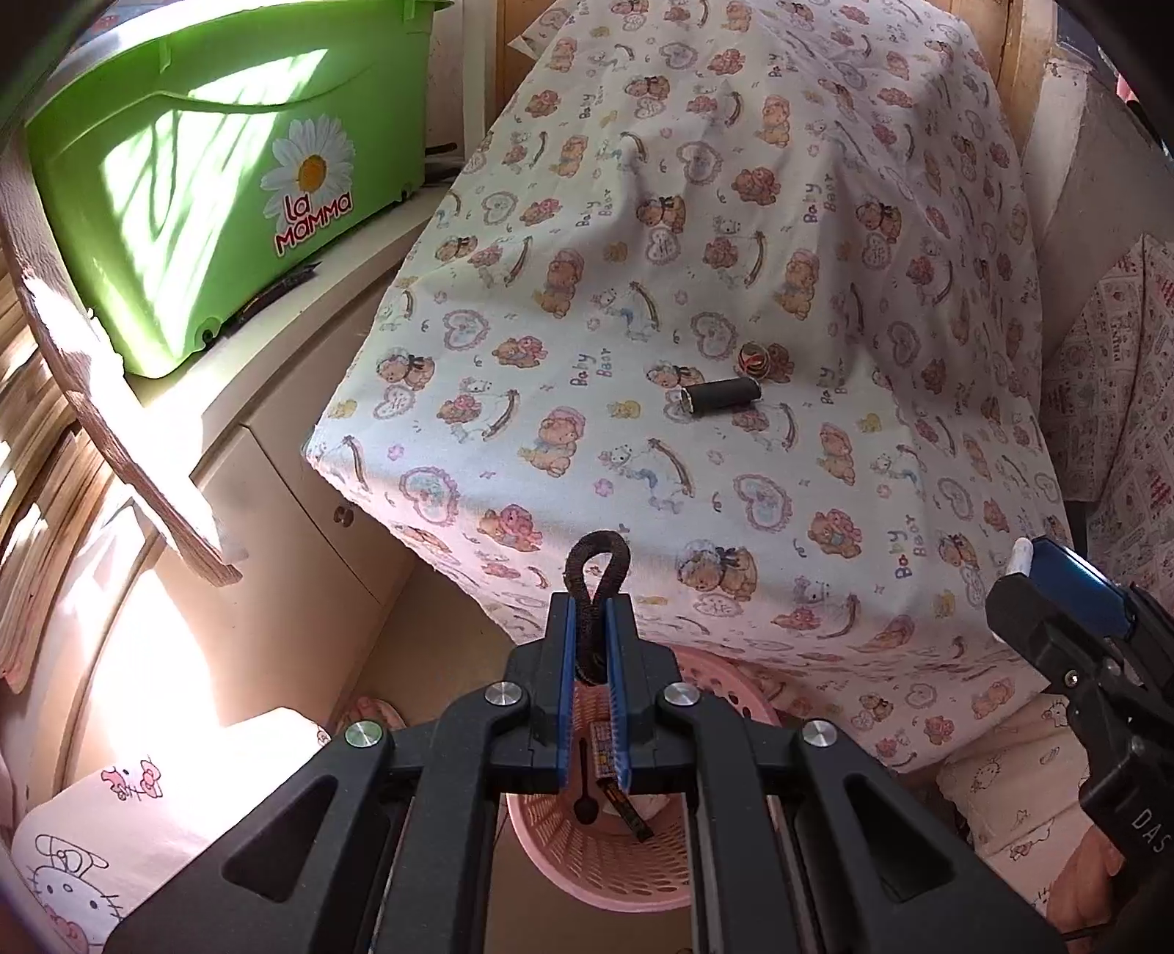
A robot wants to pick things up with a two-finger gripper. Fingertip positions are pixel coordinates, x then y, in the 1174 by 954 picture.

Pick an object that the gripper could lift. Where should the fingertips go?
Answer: [[703, 372], [738, 429]]

